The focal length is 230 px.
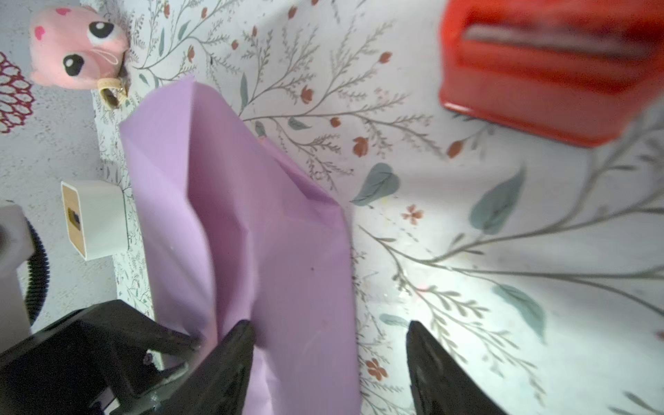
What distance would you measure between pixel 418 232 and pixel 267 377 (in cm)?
10.0

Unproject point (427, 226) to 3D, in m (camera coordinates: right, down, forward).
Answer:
(0.053, 0.013, 0.127)

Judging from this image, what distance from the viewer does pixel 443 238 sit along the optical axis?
123 millimetres

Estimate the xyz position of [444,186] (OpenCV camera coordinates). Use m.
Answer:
(0.059, -0.007, 0.120)

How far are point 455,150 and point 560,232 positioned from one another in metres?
0.052

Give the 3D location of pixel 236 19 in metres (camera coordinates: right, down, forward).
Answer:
(-0.081, -0.147, 0.199)

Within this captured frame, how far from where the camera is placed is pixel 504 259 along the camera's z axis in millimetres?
108

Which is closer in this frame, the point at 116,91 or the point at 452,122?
the point at 452,122

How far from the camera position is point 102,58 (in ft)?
1.077

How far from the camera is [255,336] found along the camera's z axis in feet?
0.313

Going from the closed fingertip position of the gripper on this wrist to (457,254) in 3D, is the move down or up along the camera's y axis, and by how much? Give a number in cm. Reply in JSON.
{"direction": "up", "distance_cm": 2.5}

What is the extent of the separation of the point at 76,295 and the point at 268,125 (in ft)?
2.366

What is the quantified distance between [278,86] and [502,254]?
0.577 feet

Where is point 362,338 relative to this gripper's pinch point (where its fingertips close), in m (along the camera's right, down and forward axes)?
(0.023, 0.038, 0.065)

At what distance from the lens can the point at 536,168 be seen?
0.323ft

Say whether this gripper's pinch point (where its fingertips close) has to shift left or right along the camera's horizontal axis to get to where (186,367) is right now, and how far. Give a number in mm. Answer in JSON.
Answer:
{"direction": "left", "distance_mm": 77}

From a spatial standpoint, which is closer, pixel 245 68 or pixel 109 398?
pixel 109 398

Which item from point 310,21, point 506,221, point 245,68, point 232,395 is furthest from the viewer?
point 245,68

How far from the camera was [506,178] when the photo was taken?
105 mm

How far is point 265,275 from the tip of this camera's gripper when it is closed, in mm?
34

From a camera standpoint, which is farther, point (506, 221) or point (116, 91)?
point (116, 91)

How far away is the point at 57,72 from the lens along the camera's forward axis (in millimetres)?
317

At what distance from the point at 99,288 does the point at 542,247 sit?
33.71 inches

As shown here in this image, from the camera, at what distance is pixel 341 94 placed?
0.148 m

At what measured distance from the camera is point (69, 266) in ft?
1.776

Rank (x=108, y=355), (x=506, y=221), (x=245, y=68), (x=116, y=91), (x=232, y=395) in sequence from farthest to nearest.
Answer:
(x=116, y=91) > (x=245, y=68) > (x=108, y=355) > (x=506, y=221) > (x=232, y=395)

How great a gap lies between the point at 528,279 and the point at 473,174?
0.050 meters
